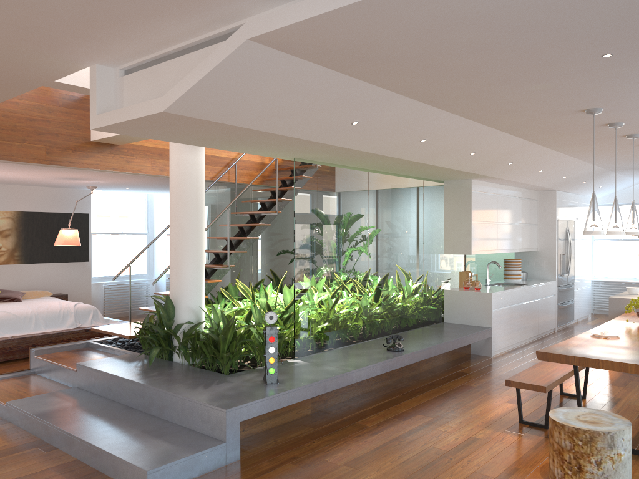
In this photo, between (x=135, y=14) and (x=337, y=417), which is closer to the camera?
(x=135, y=14)

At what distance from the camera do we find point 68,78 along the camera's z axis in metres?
4.28

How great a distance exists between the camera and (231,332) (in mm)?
4643

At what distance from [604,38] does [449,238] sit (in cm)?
469

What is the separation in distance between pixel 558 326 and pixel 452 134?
17.5 feet

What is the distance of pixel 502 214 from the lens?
26.0ft

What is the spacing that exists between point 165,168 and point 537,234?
5949mm

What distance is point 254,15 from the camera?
2.95 meters

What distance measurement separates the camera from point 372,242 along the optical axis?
6.16 meters

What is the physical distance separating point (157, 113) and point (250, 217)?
403 centimetres

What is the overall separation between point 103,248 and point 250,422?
7059mm

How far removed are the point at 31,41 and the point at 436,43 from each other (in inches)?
94.5

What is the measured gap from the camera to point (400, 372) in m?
5.89

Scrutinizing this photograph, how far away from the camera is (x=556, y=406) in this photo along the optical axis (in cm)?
497

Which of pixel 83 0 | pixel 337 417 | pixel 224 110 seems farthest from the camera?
pixel 337 417

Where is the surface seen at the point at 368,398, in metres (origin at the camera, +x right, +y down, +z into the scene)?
(0.46, 1.50, 5.21)

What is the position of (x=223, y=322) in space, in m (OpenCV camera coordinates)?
(-0.85, 0.73, 4.85)

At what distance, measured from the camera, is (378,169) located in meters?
6.17

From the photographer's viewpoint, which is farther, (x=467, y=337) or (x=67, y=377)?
(x=467, y=337)

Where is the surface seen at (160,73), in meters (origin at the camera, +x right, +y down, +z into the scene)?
(-1.01, -1.05, 3.52)

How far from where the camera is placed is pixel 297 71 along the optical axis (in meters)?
3.23

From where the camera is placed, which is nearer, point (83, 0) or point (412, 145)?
point (83, 0)

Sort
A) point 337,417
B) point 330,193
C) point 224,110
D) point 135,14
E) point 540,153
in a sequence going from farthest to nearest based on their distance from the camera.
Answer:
point 540,153, point 330,193, point 337,417, point 224,110, point 135,14
